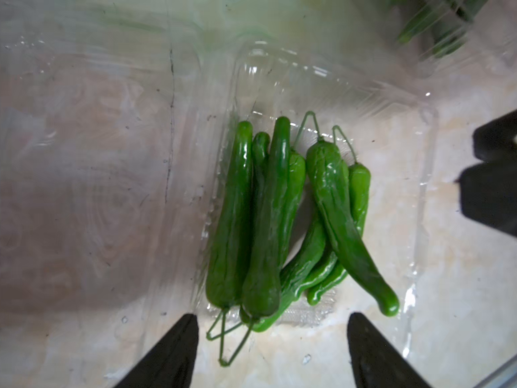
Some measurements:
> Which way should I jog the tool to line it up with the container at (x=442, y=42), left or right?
Right.
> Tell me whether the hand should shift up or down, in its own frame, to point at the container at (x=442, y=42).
Up.
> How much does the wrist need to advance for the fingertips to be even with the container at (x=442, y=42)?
17.5 centimetres.
